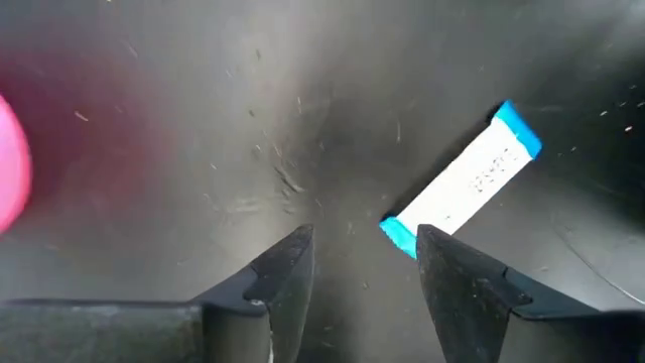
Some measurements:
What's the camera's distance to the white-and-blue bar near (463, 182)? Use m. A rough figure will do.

0.18

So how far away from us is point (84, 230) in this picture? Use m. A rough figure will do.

0.18

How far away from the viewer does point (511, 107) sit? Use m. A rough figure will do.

0.17

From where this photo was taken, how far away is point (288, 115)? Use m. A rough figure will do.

0.17

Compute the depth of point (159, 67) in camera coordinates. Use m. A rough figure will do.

0.17

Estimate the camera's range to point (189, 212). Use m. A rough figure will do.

0.18

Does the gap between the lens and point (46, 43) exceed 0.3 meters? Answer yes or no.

No

